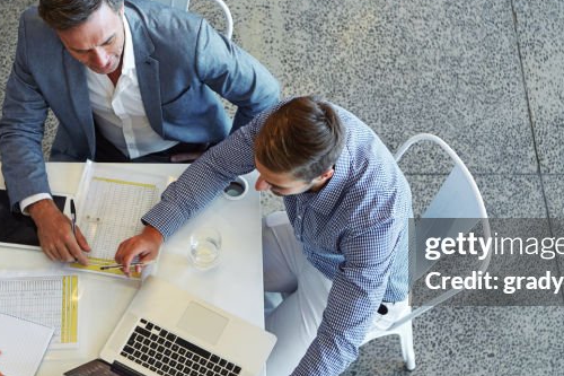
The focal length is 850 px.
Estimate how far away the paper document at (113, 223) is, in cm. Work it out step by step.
Edge pixels: (126, 171), (93, 271)
Physical size ≈ 23.2 cm
Size in the image = √((126 − 93)² + (271 − 171)²) = 105 px
Depth = focal length × physical size ÷ size in the image = 850 × 23.2 ÷ 105 = 187.8 cm
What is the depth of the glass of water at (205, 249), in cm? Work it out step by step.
Edge pixels: (205, 229), (205, 270)
Physical size ≈ 8.7 cm
Size in the image = 270 − 229 = 41 px
Depth = focal length × physical size ÷ size in the image = 850 × 8.7 ÷ 41 = 180.4 cm
